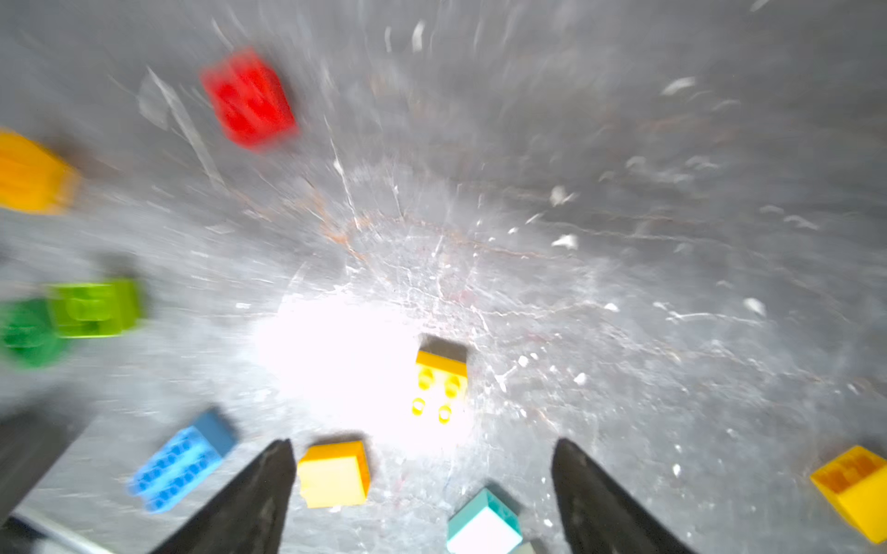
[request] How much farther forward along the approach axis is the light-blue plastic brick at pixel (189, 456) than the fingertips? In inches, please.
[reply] 2.7
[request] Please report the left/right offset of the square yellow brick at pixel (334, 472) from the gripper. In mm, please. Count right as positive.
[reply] -62
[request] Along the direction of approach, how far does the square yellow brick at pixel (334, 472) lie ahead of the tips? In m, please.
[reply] 0.066
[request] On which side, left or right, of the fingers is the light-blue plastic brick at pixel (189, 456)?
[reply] left
